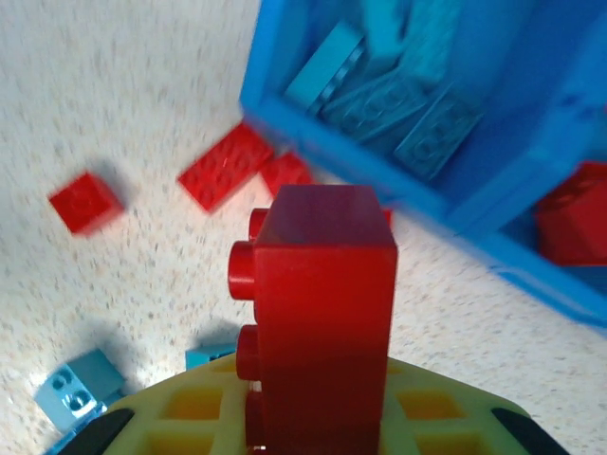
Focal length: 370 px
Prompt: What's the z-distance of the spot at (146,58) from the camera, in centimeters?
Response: 27.4

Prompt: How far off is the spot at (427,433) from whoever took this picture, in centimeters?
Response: 5.7

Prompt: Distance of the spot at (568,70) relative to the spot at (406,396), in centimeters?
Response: 18.4

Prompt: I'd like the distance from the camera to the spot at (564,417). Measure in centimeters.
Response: 27.1

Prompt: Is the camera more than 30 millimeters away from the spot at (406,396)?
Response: Yes.

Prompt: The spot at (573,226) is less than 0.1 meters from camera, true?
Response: No.

